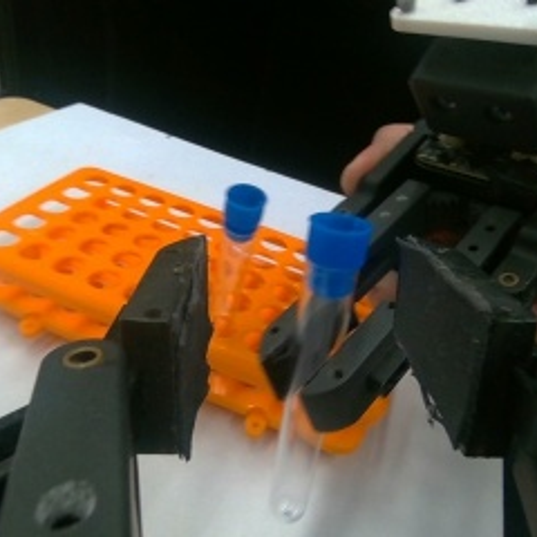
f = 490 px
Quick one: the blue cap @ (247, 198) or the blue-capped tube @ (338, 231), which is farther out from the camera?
blue cap
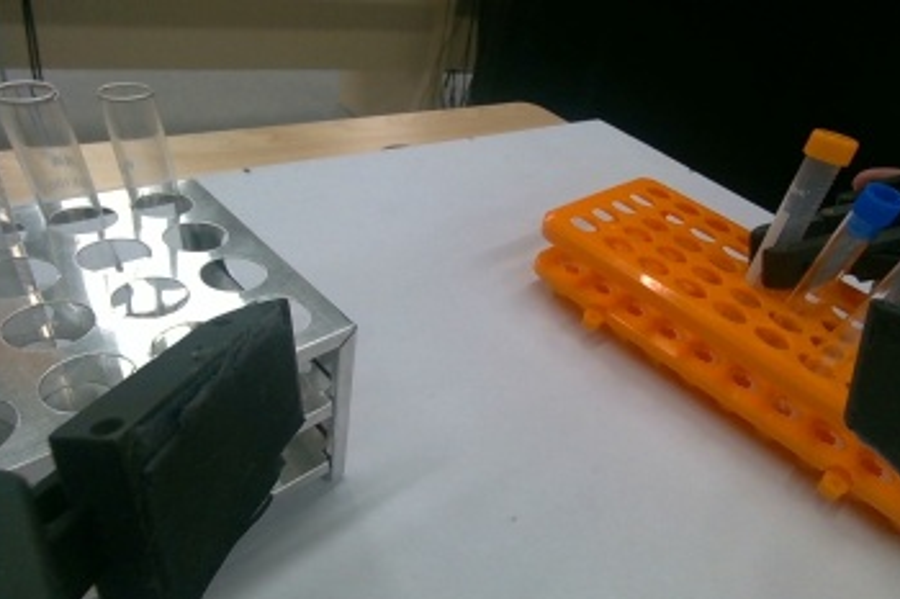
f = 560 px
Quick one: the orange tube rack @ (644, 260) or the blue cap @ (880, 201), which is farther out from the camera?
orange tube rack
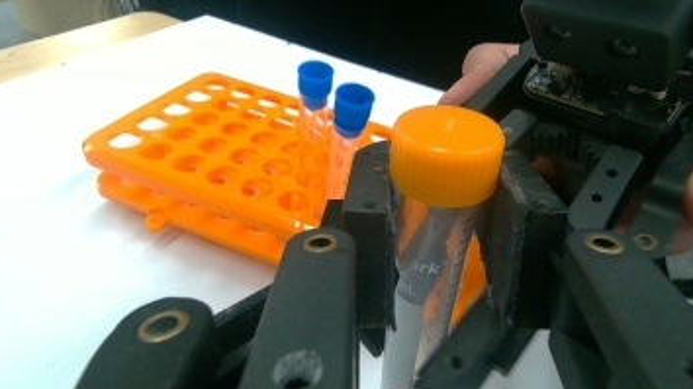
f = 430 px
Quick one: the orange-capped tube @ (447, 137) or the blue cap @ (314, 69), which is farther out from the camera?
blue cap
